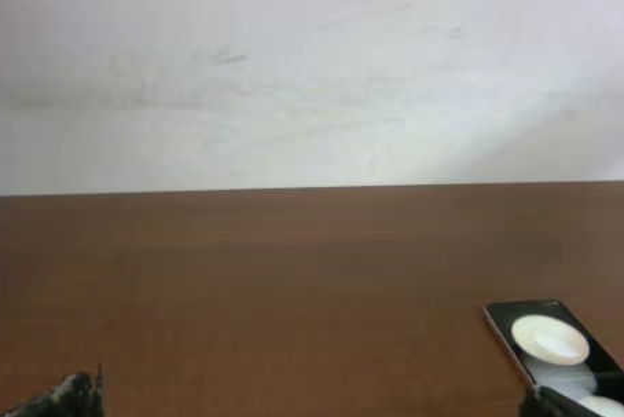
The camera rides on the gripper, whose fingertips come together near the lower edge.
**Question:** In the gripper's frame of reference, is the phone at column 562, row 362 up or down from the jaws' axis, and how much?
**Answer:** 15.2 cm down

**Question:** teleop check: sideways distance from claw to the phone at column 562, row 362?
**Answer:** 18.5 cm right

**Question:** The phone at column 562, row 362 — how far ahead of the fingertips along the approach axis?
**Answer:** Approx. 19.3 cm

